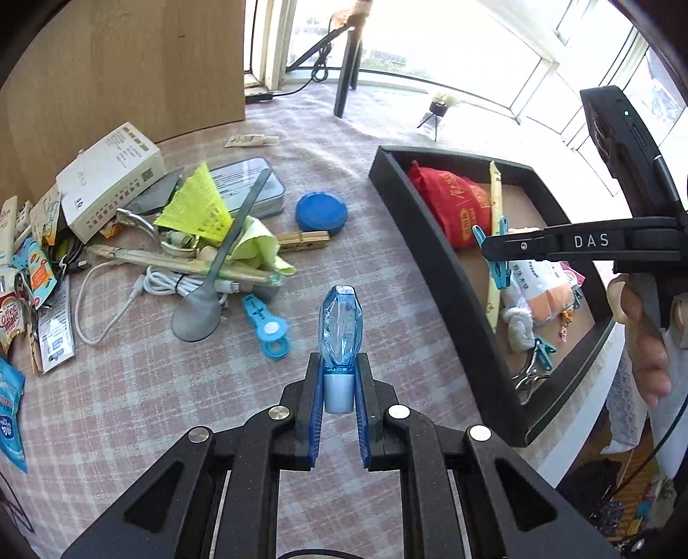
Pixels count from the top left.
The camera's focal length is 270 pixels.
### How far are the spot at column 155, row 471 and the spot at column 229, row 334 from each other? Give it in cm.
15 centimetres.

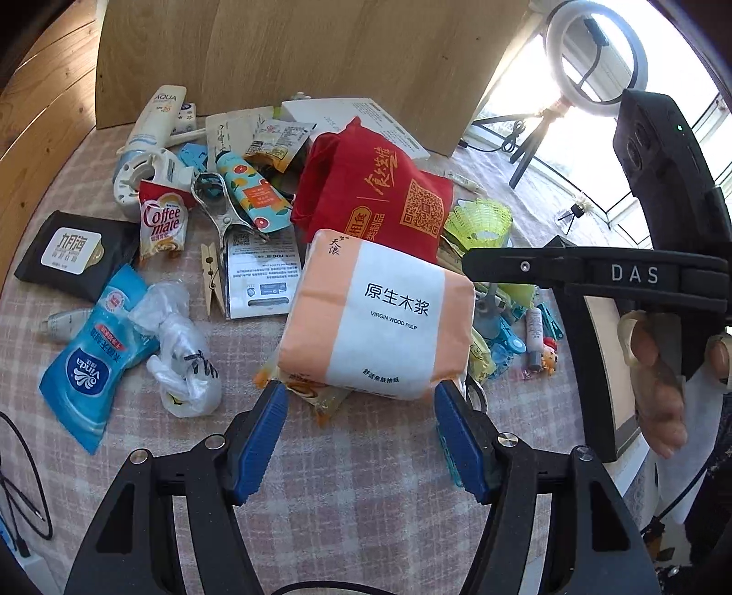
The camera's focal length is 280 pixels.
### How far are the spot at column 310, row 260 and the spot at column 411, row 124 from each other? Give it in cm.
31 centimetres.

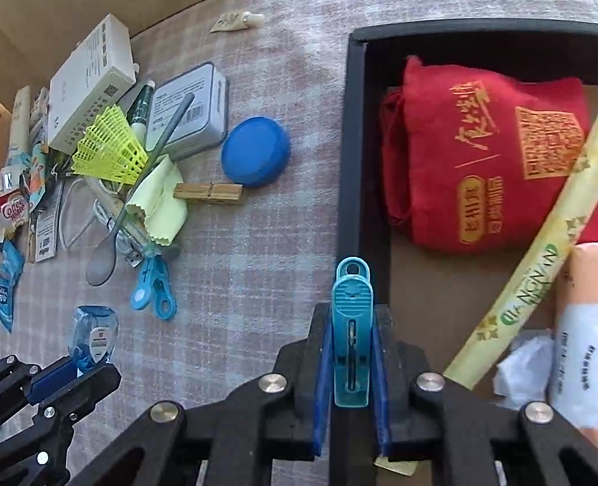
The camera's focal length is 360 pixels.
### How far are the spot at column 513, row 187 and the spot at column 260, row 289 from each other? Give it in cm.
16 centimetres.

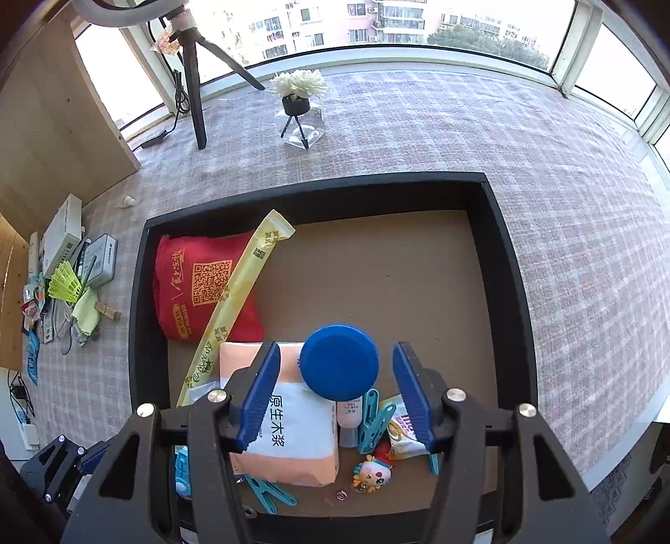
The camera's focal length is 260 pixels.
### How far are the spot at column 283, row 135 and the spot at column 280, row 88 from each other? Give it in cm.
7 centimetres.

